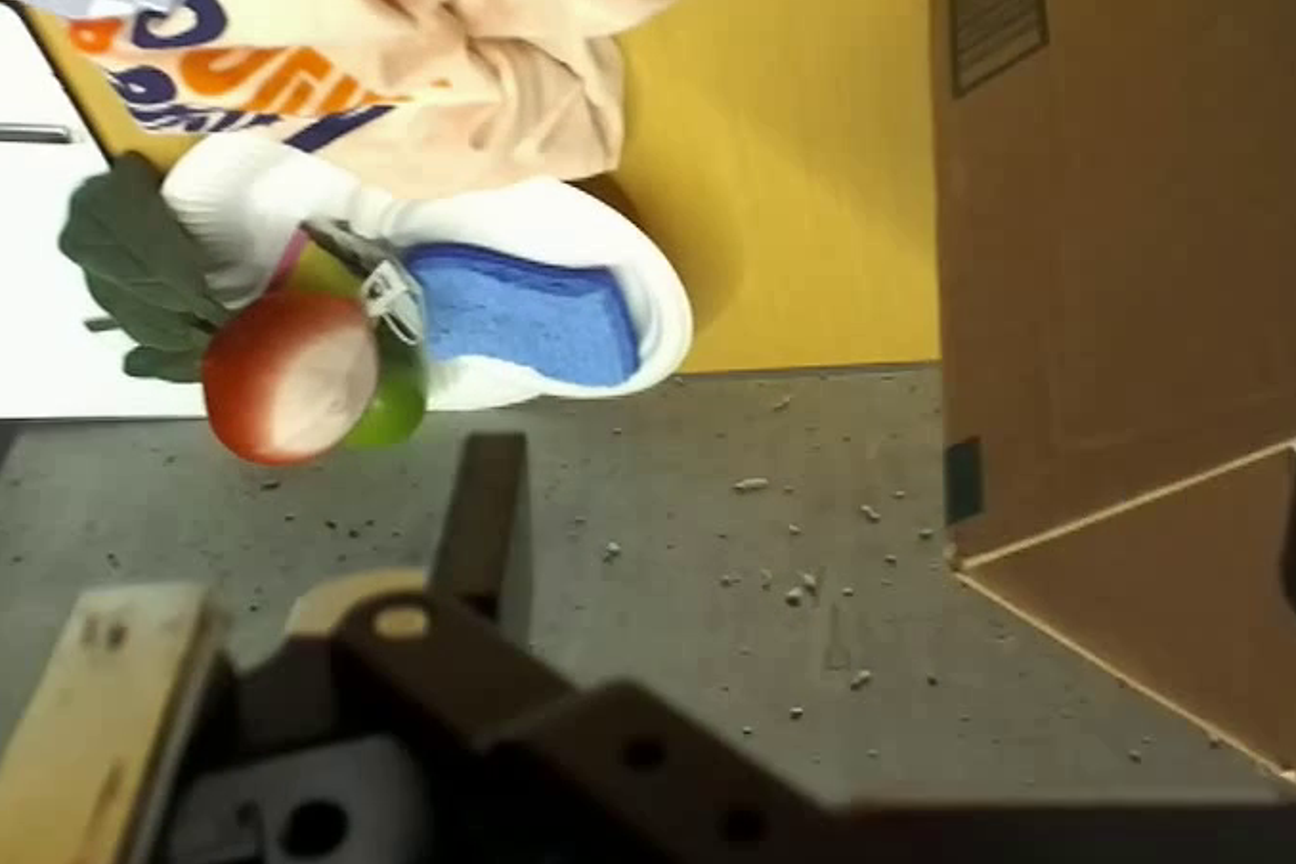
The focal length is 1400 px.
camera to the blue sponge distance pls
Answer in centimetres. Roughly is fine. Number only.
67
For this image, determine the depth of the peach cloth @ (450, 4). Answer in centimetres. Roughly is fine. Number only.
52
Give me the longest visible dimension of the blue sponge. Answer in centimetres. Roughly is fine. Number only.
10
